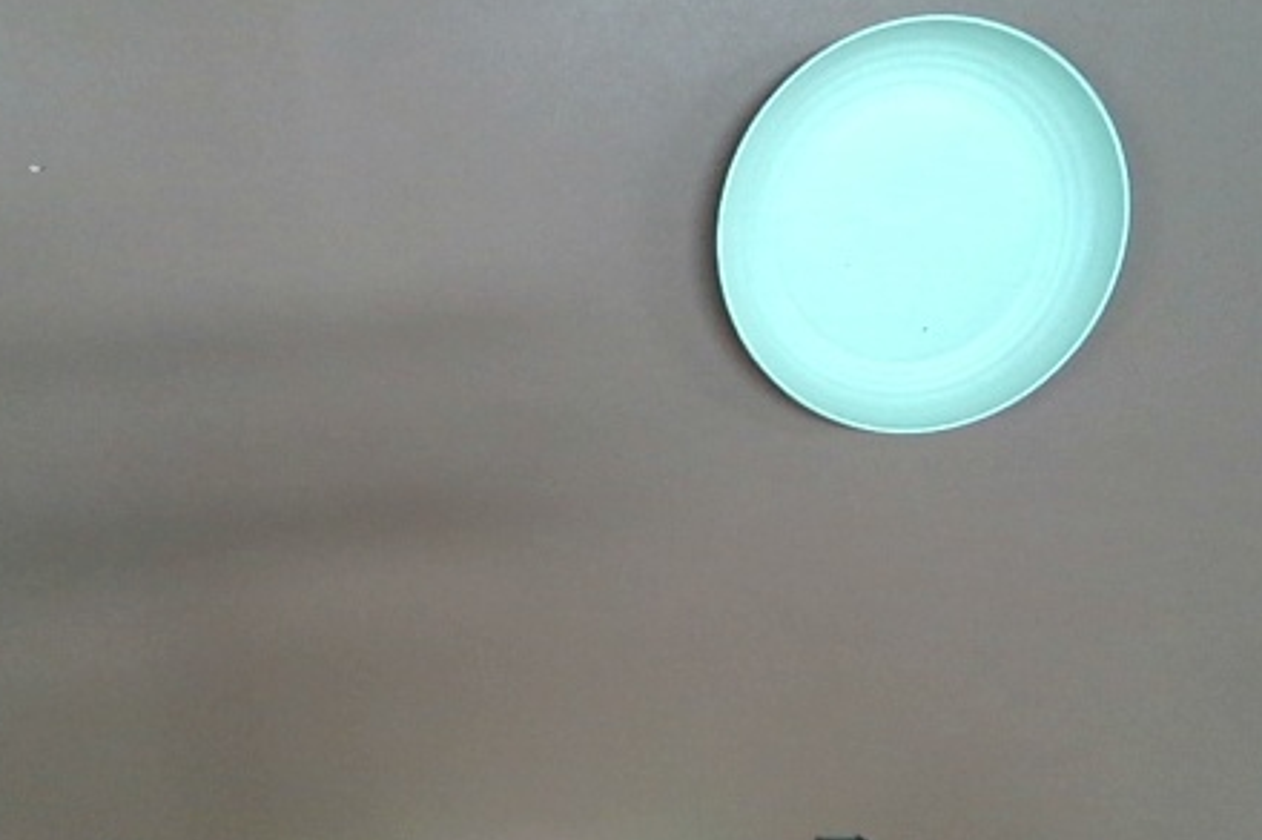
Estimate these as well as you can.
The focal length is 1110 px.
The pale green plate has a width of 228 mm.
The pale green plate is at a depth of 615 mm.
